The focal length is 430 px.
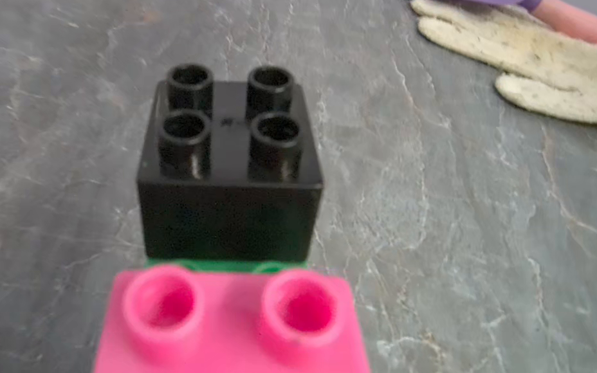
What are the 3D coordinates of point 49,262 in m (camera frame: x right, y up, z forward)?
(-0.095, -0.027, 0.150)

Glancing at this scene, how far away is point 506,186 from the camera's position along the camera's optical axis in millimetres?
270

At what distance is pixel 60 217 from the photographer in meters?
0.163

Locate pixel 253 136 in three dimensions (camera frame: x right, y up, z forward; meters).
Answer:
(-0.010, 0.010, 0.088)

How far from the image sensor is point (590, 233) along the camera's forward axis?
26.7 cm

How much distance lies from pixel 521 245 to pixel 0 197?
24.6 cm

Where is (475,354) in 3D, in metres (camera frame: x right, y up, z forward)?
(0.068, -0.063, 0.194)

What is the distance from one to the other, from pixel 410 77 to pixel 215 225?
0.251 metres

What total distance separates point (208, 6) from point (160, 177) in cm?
24.5

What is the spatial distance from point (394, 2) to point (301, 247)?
33.2cm

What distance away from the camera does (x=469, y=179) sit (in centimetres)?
26.4

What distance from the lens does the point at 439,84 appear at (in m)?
0.318

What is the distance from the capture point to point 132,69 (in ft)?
0.758

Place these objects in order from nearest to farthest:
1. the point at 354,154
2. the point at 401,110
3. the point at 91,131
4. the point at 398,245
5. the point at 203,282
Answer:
the point at 203,282, the point at 91,131, the point at 398,245, the point at 354,154, the point at 401,110

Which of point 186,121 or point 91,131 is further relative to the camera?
point 91,131

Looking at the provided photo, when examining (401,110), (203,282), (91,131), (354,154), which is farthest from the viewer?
(401,110)

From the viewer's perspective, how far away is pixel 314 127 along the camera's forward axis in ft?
0.818

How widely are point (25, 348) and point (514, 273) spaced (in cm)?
21.3

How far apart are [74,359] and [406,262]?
14.5 centimetres

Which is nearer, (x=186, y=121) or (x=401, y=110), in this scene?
(x=186, y=121)

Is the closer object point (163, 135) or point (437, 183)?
point (163, 135)

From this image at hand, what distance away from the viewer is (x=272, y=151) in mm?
87

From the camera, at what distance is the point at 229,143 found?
9.3cm
